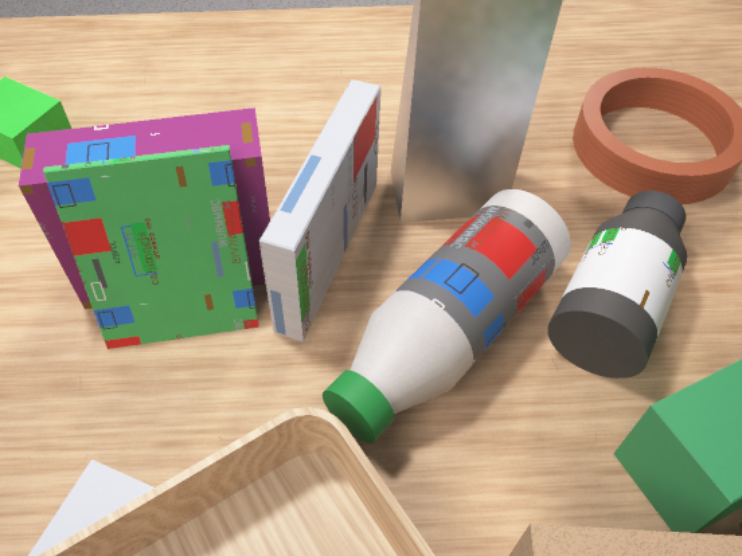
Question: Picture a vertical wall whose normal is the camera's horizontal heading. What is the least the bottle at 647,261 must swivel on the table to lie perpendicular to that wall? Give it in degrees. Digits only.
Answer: 28

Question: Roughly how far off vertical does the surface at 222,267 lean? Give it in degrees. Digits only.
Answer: 14

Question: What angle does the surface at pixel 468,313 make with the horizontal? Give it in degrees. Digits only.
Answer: 33

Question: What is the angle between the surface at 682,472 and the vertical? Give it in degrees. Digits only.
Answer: 0

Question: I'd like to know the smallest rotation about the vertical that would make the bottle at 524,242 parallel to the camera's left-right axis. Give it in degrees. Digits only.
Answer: 50

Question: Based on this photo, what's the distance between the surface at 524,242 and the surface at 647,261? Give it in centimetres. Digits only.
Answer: 5.6

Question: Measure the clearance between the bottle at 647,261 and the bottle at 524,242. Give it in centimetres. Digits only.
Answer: 0.7

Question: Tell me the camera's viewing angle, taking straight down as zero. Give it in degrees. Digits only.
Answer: 36

